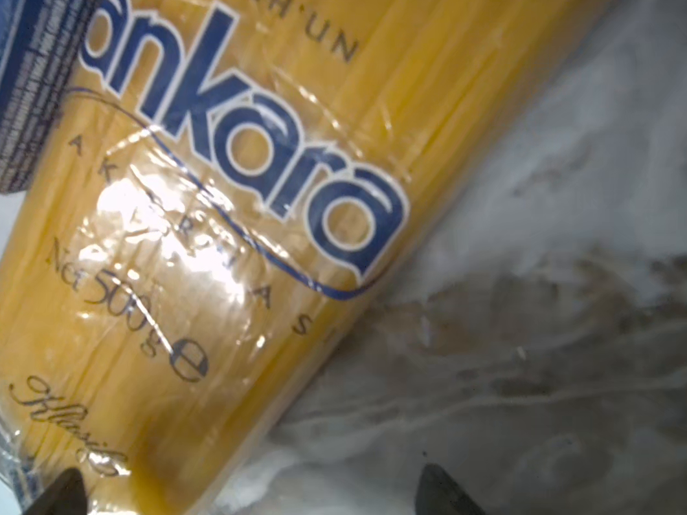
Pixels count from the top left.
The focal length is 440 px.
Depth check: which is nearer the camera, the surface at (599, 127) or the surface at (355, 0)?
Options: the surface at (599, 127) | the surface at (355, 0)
the surface at (355, 0)
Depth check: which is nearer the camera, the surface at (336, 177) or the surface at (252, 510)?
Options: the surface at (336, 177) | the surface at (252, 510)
the surface at (336, 177)
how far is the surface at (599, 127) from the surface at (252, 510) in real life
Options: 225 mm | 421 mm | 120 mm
120 mm
